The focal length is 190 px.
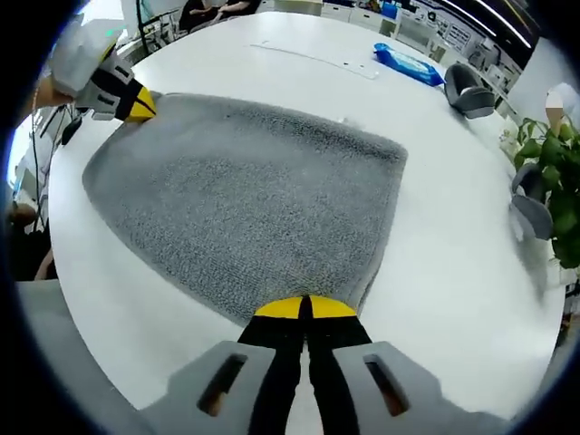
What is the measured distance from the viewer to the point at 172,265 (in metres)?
0.12

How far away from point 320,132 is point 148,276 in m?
0.20

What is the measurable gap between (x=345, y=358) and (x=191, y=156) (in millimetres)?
185

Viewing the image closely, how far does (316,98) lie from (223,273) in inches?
8.61

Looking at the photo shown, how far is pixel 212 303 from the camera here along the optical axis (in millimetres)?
112

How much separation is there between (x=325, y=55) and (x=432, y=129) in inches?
9.55

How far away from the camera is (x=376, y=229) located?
13.4 cm

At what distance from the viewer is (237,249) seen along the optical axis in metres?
0.12

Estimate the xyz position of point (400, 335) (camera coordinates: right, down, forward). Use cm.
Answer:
(8.0, 9.9, 11.4)

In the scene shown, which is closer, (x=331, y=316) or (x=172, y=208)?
(x=331, y=316)

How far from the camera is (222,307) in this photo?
0.366ft

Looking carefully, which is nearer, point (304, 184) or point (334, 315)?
point (334, 315)

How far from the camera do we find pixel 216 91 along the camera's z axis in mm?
210

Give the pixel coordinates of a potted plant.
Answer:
(553, 172)

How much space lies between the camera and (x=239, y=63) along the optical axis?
0.813 feet

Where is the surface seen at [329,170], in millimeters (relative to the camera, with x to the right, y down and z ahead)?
(24, -33, 149)

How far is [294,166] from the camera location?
0.493 feet
